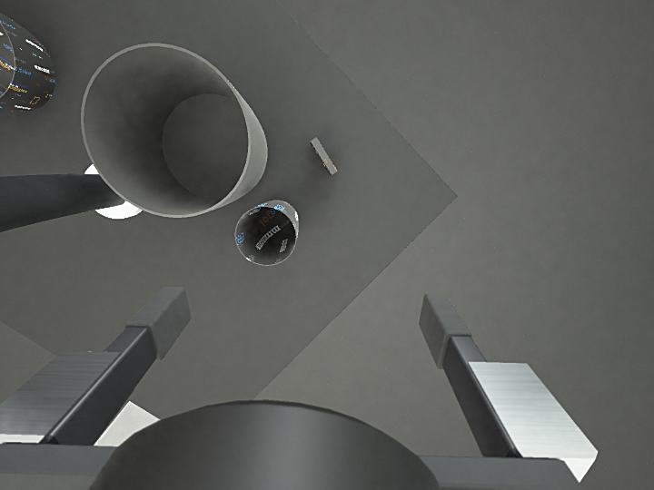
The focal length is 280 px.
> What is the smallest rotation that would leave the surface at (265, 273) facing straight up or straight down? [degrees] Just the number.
0
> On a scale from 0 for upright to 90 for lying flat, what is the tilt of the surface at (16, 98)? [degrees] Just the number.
1
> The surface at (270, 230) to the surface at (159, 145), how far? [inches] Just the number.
8.3
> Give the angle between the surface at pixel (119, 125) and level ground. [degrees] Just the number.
89
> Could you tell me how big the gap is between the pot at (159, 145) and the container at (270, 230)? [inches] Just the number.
0.9
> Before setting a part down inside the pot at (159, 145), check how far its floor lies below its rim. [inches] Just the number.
5.9
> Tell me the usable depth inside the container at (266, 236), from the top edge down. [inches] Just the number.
4.9
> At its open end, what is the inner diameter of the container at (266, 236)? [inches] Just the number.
3.0
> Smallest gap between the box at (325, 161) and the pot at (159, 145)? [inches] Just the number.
2.6
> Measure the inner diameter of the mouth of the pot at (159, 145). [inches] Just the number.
6.6
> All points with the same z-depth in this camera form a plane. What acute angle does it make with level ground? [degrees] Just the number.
14
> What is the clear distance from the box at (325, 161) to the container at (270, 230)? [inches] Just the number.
3.2
